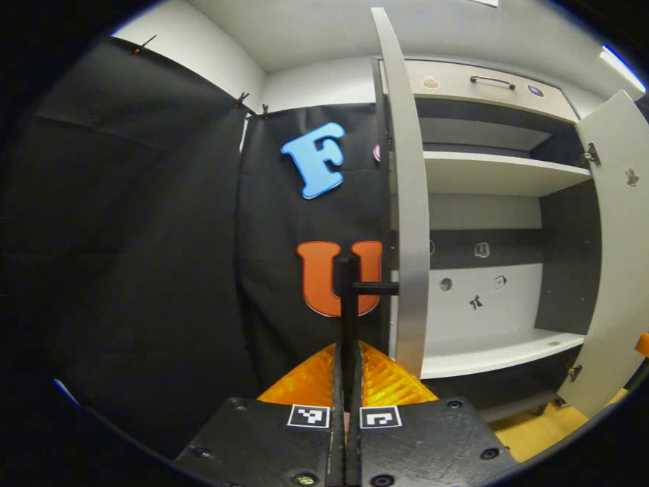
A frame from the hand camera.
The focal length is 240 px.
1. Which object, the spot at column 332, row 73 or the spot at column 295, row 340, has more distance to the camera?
The spot at column 332, row 73.
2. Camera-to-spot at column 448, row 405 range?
About 5.7 centimeters.
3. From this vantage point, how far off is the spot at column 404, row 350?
About 12.4 centimeters.
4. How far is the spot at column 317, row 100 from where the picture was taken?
About 85.7 centimeters.
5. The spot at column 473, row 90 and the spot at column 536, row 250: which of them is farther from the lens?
The spot at column 536, row 250.
